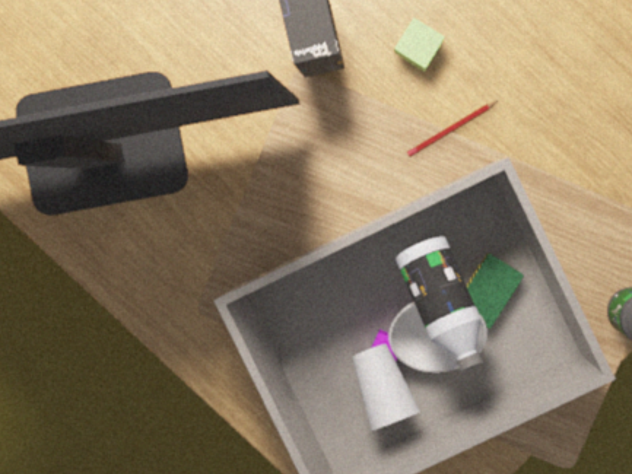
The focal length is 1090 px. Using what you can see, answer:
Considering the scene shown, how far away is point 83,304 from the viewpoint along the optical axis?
2.40 m

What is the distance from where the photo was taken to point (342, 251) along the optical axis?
4.912 ft

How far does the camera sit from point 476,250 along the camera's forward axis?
148.4 cm

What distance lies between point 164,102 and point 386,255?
0.48 metres

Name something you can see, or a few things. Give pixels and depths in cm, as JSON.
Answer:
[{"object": "sponge", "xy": [492, 288], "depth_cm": 145.8}, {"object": "cup", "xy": [383, 388], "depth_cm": 140.1}, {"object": "pencil", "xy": [450, 129], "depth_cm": 147.3}, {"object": "bottle", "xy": [442, 299], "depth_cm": 132.0}]

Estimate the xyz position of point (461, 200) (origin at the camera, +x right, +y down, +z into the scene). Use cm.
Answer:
(20.0, -5.0, 148.2)

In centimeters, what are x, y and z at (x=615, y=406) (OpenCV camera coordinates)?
(64.7, 36.6, 232.9)

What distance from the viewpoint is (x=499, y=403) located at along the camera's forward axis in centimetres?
142.9

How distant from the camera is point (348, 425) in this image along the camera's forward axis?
4.948 feet

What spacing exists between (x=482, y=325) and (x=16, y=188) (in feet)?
2.19

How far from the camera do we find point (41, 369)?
241.7 centimetres

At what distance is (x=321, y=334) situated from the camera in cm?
150.5

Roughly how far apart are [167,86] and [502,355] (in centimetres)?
58.9

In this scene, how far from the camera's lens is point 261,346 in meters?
1.44

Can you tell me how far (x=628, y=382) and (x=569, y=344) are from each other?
3.018 ft
